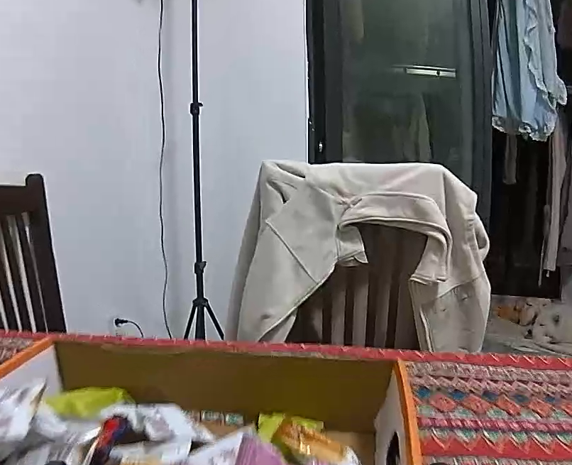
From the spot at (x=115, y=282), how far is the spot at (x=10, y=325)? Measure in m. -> 0.562 m.
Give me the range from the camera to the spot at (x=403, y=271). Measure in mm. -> 1151 mm.
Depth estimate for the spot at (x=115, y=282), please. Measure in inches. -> 61.5 in.
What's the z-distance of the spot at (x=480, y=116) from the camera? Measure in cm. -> 187.6 cm.
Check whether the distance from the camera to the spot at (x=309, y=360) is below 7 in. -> No.
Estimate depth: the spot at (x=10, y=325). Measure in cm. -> 100.4 cm.
